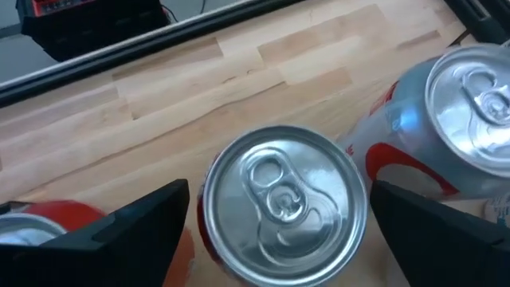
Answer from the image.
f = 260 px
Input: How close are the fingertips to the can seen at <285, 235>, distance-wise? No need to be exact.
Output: approx 0.02 m
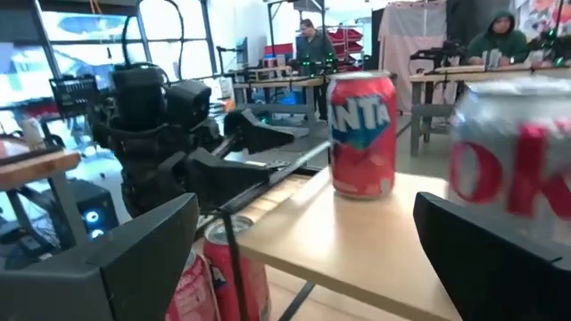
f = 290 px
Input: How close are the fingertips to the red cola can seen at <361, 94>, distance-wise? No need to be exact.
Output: approx 0.18 m
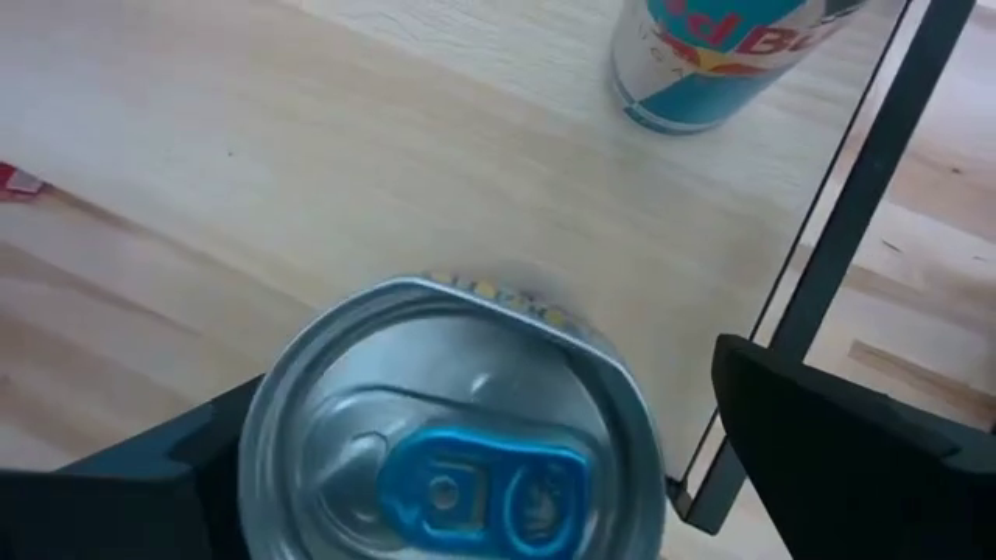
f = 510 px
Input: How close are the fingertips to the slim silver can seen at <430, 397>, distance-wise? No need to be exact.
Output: approx 0.04 m
